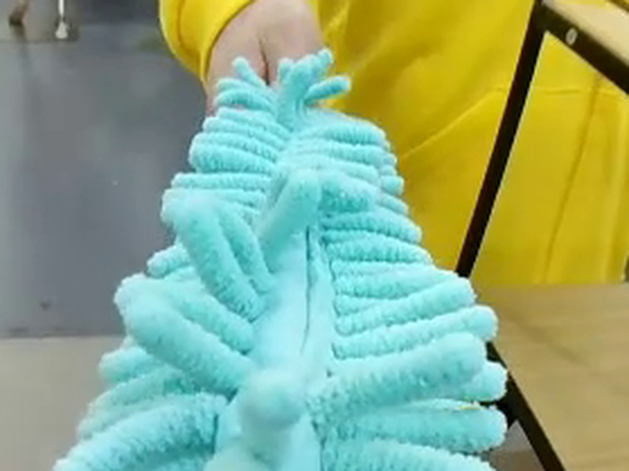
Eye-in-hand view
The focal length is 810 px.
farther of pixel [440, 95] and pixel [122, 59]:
pixel [122, 59]
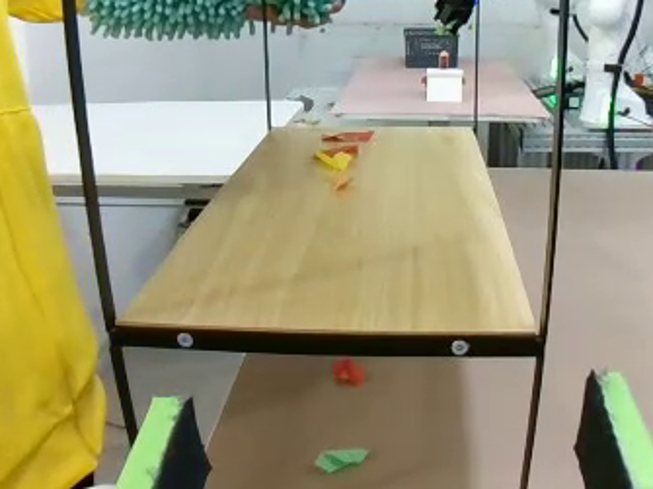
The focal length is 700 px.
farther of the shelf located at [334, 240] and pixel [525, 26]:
pixel [525, 26]
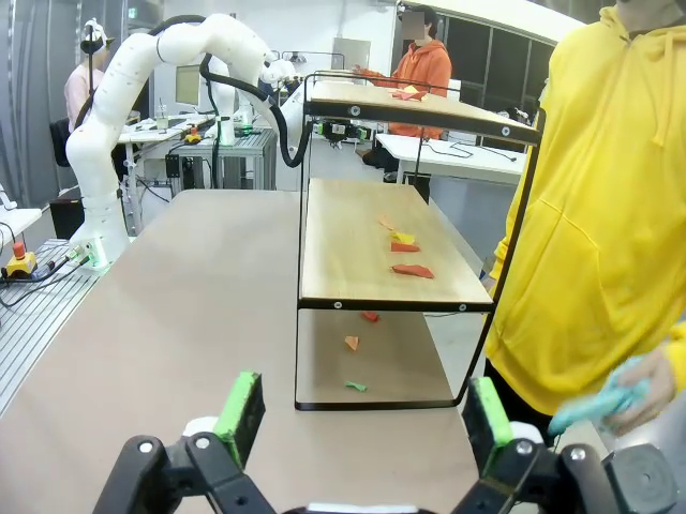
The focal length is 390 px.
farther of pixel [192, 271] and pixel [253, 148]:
pixel [253, 148]
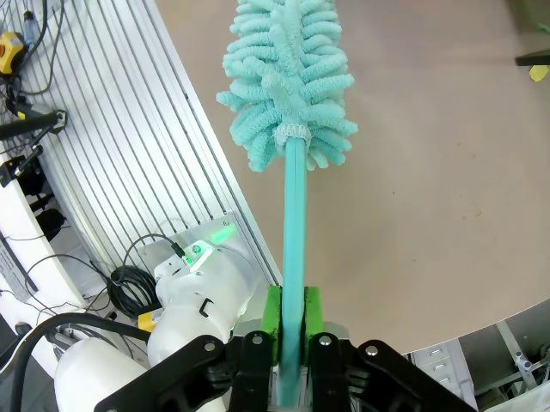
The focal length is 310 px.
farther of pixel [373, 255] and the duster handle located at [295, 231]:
pixel [373, 255]
